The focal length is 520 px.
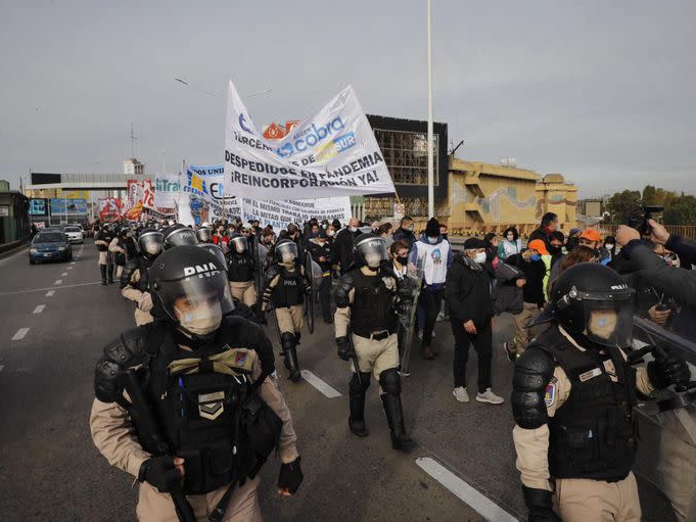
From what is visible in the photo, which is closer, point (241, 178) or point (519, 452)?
point (519, 452)

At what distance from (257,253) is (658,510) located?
855cm

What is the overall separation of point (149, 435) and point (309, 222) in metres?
11.8

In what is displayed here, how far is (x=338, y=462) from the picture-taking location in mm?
4240

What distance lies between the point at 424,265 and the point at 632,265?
13.6ft

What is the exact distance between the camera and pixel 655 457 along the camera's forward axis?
2.74 metres

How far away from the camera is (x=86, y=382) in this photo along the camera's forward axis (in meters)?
6.49

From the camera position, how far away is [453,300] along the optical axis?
5.48m

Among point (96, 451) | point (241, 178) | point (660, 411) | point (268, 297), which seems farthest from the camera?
point (241, 178)

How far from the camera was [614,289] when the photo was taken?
226cm

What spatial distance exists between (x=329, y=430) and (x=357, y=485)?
1018 mm

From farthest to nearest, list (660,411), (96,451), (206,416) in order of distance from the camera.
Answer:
(96,451) → (660,411) → (206,416)

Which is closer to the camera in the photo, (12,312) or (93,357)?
(93,357)

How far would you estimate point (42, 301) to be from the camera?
13061 mm

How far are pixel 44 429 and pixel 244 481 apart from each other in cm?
382

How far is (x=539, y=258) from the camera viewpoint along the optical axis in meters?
6.45

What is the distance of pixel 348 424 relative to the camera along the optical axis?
4969 millimetres

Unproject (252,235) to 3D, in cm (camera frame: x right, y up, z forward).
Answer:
(-229, 62, 1253)

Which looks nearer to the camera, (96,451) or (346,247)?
(96,451)

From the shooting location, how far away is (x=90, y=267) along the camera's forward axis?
72.2 feet

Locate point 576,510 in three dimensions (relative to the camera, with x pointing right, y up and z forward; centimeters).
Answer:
(99, -108, 222)

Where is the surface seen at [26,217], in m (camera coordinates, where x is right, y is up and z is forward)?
(-38.33, 5.24, 62.08)

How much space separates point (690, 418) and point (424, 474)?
203 centimetres
